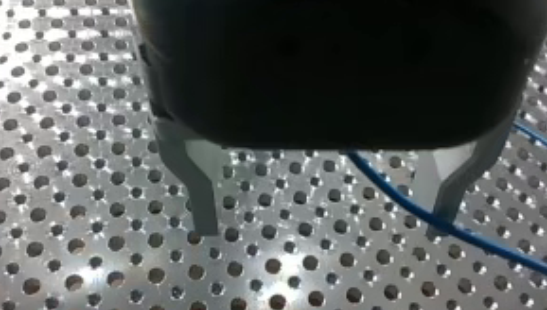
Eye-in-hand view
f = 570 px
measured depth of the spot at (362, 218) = 0.32 meters
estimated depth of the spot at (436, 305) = 0.29 meters
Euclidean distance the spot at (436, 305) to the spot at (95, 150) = 0.21 meters
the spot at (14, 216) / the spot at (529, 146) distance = 0.30 meters
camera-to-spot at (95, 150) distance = 0.33 meters
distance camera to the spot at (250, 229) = 0.31 meters
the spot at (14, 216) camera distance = 0.30 meters
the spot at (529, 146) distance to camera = 0.35 meters
